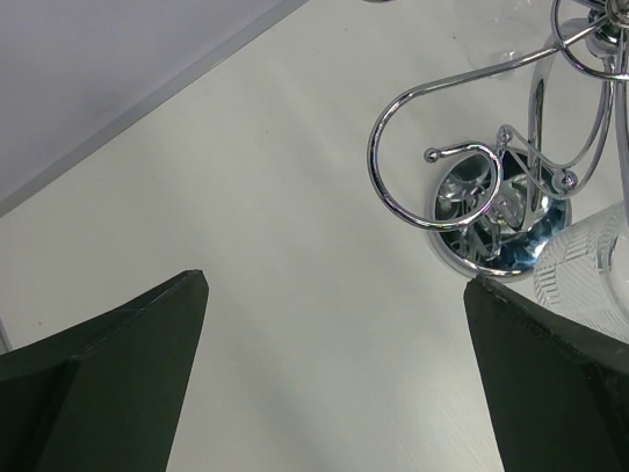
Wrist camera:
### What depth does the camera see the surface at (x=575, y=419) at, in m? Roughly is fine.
approx. 0.08 meters

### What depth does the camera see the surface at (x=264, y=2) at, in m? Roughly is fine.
approx. 0.59 meters

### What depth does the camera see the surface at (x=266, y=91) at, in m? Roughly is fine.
approx. 0.57 meters

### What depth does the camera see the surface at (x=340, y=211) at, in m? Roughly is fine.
approx. 0.51 meters

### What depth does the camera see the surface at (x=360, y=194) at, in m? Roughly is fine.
approx. 0.51 meters

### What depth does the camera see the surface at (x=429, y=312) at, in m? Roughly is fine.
approx. 0.47 meters

